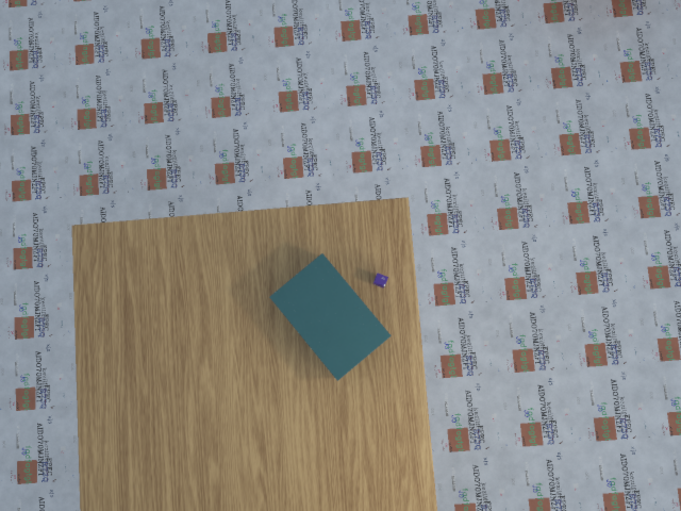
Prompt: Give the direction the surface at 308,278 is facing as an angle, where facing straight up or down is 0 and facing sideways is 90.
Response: around 0°

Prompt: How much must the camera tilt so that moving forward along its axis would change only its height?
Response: around 7°

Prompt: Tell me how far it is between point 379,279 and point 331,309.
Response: around 10.4 cm

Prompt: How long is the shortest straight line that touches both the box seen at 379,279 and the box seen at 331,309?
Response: around 3.7 cm

